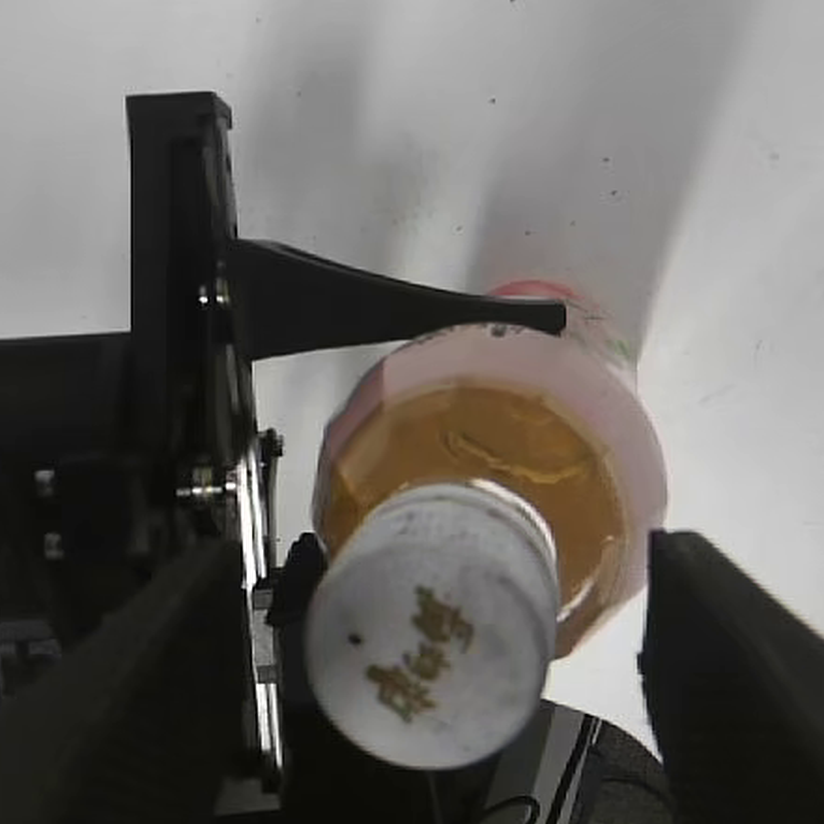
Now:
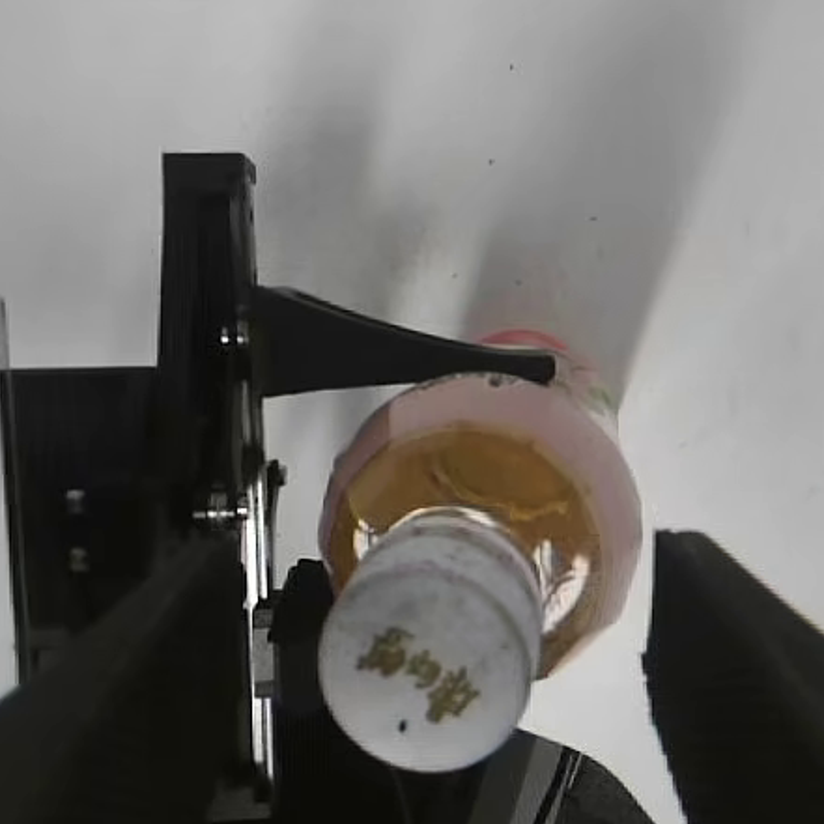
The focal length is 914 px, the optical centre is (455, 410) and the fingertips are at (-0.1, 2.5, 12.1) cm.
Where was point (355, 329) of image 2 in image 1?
[347, 283]
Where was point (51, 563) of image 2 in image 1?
[25, 549]
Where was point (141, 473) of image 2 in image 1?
[117, 449]
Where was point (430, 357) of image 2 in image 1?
[430, 311]
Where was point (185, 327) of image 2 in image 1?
[160, 288]
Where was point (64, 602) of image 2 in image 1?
[41, 591]
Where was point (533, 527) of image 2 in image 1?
[547, 493]
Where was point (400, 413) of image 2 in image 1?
[395, 372]
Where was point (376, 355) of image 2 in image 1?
[371, 311]
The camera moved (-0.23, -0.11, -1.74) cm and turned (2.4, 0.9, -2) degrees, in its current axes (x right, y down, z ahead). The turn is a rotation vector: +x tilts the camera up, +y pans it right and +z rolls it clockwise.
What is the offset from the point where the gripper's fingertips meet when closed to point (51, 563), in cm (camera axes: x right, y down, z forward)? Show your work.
In image 1: (25, 549)
Lens distortion: small
With the camera's turn undone = (25, 549) rotated by (-2.4, -0.9, 2) degrees = (-1, 574)
Shift in x = -1 - 51 = -52 px
Pixels from centre = -1 - 455 = -456 px
Depth = (focal length * move right - pixels from centre * move ahead) / shift = (914 * (-0.23) - (-456) * (-1.74)) / (-52) = (-210.22 - 793.44) / (-52) = -1003.66 / (-52) = 19.3 cm
Right of the camera = (x - centre x) * depth / focal length = (51 - 455) * 19.3 / 914 = -8.5 cm
Down from the camera = (y - centre y) * depth / focal length = (563 - 410) * 19.3 / 914 = 3.2 cm
From the fingertips = (right, down, depth) - fingertips = (-8.5, 3.2, 19.3) - (-0.1, 2.5, 12.1) = (-8.4, 0.7, 7.2) cm
Between the fingers? no
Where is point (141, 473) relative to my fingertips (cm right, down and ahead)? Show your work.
In image 1: (117, 449)
Lens distortion: small
With the camera's turn undone = (117, 449) rotated by (-2.4, -0.9, 2) degrees = (98, 476)
Shift in x = 98 - 141 = -43 px
Pixels from centre = 98 - 455 = -357 px
Depth = (focal length * move right - pixels from centre * move ahead) / shift = (914 * (-0.23) - (-357) * (-1.74)) / (-43) = (-210.22 - 621.18) / (-43) = -831.4 / (-43) = 19.3 cm
Right of the camera = (x - centre x) * depth / focal length = (141 - 455) * 19.3 / 914 = -6.6 cm
Down from the camera = (y - centre y) * depth / focal length = (473 - 410) * 19.3 / 914 = 1.3 cm
From the fingertips = (right, down, depth) - fingertips = (-6.6, 1.3, 19.3) - (-0.1, 2.5, 12.1) = (-6.5, -1.2, 7.2) cm
Between the fingers? no
